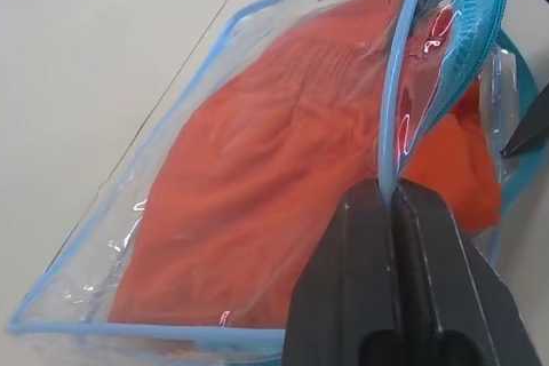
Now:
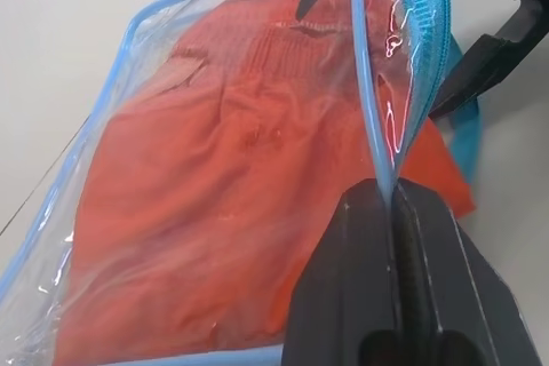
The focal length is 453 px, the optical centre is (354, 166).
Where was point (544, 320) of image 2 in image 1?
out of view
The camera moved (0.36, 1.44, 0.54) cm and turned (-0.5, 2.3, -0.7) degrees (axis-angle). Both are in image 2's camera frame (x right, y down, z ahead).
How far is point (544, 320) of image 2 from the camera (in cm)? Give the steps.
In image 1: out of view, so can't triangulate
Depth ≈ 16.1 cm
